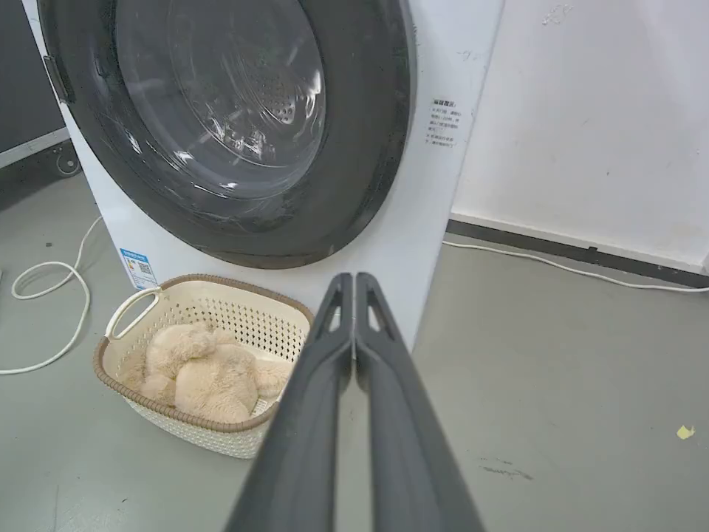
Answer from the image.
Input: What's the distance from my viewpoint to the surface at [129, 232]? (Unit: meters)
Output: 0.659 m.
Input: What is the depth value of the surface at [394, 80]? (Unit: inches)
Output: 12.9 in.
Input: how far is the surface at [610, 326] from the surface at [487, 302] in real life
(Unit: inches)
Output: 10.6 in.
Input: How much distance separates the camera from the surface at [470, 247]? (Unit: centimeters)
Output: 102.5 cm.
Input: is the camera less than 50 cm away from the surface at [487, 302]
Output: No.
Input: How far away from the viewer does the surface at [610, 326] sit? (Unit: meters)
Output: 0.817 m.
